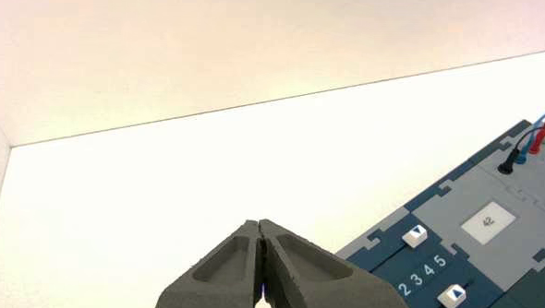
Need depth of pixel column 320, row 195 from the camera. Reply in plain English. It's 46.9 cm away.
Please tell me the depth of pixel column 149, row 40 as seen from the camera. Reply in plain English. Estimated at 46.6 cm.
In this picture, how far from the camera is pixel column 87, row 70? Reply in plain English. I'd say 47.0 cm.
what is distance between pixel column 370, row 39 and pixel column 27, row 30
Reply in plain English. I'd say 43.0 cm.
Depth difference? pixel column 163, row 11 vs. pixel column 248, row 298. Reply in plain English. 36.7 cm behind.
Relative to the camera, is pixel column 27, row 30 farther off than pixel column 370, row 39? No
